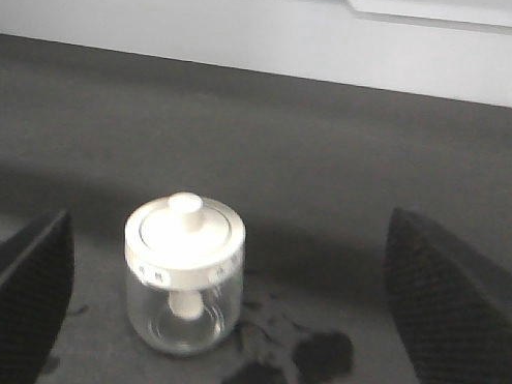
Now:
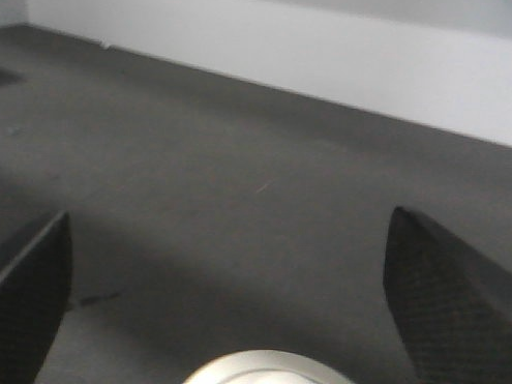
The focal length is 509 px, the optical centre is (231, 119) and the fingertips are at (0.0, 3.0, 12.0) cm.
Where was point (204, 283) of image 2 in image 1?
[127, 196]
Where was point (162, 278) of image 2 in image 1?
[97, 198]
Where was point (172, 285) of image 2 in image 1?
[105, 201]
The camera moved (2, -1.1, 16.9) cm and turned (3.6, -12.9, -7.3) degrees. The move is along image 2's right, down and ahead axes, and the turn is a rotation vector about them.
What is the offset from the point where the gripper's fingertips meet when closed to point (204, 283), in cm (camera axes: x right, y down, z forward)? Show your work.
Match in image 1: (127, 196)
Lens distortion: small
Without the rotation = (127, 196) rotated by (-3.6, 12.9, 7.3) degrees = (231, 221)
Disparity in y = 221 - 283 = -62 px
Pixels from centre = 221 - 119 = 102 px
Depth = (focal length * move down - pixels from centre * move ahead) / disparity = (509 * (-1.1) - 102 * 16.9) / (-62) = (-559.9 - 1723.8) / (-62) = -2283.7 / (-62) = 36.8 cm
Right of the camera = (x - centre x) * depth / focal length = (204 - 231) * 36.8 / 509 = -2.0 cm
Down from the camera = (y - centre y) * depth / focal length = (283 - 119) * 36.8 / 509 = 11.9 cm
From the fingertips = (right, down, depth) - fingertips = (-2.0, 11.9, 36.8) - (0.0, 3.0, 12.0) = (-2.0, 8.9, 24.8) cm
Between the fingers? no
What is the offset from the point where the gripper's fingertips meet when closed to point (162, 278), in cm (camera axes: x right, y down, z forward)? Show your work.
Match in image 1: (97, 198)
Lens distortion: small
Without the rotation = (97, 198) rotated by (-3.6, 12.9, 7.3) degrees = (203, 218)
Disparity in y = 218 - 278 = -60 px
Pixels from centre = 218 - 119 = 99 px
Depth = (focal length * move down - pixels from centre * move ahead) / disparity = (509 * (-1.1) - 99 * 16.9) / (-60) = (-559.9 - 1673.1) / (-60) = -2233 / (-60) = 37.2 cm
Right of the camera = (x - centre x) * depth / focal length = (162 - 231) * 37.2 / 509 = -5.0 cm
Down from the camera = (y - centre y) * depth / focal length = (278 - 119) * 37.2 / 509 = 11.6 cm
From the fingertips = (right, down, depth) - fingertips = (-5.0, 11.6, 37.2) - (0.0, 3.0, 12.0) = (-5.0, 8.6, 25.2) cm
Between the fingers? no
